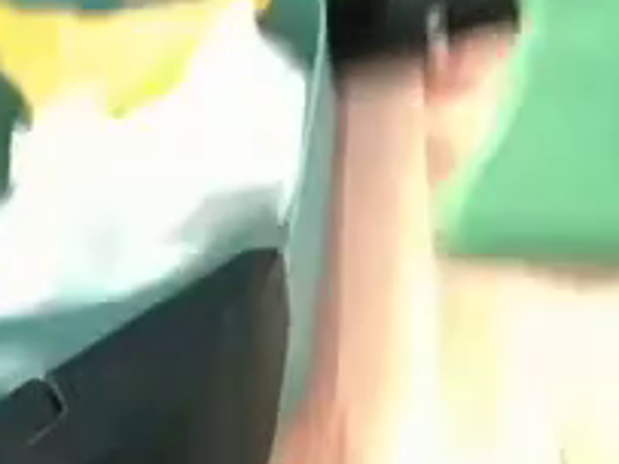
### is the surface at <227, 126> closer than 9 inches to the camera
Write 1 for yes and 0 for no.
0

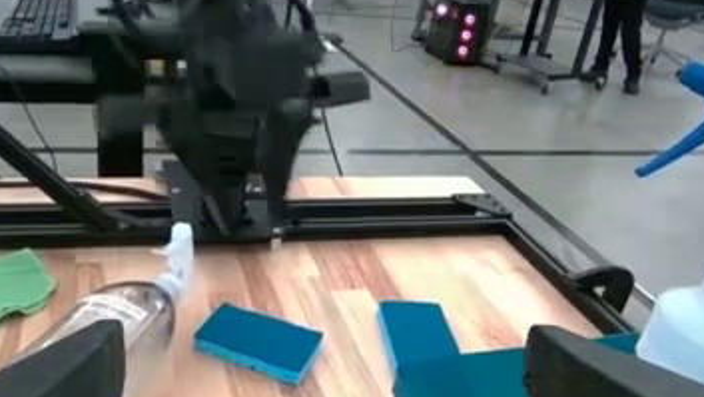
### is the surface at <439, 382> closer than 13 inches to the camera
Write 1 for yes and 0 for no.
0

